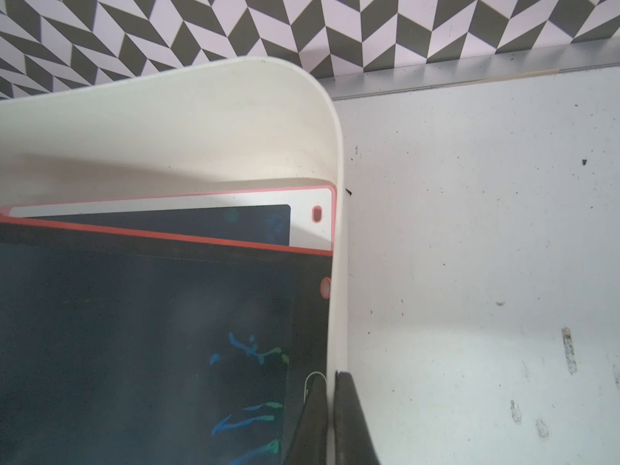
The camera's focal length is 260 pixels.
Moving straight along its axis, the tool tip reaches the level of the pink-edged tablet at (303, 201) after 3.8 inches.
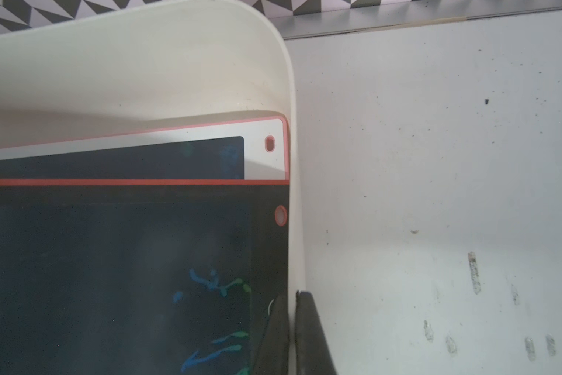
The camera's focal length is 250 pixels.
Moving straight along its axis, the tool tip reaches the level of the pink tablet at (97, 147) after 3.6 inches.
